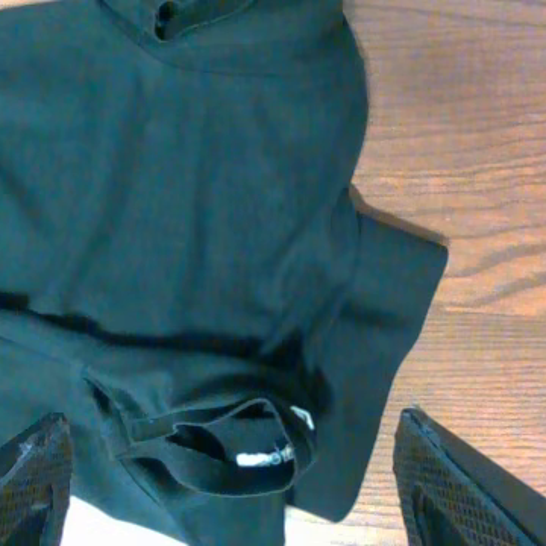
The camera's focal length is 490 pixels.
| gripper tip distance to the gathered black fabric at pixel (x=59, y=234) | 11.1 inches |
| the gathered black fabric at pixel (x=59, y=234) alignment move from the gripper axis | 4.7 inches to the left, then 1.9 inches down |
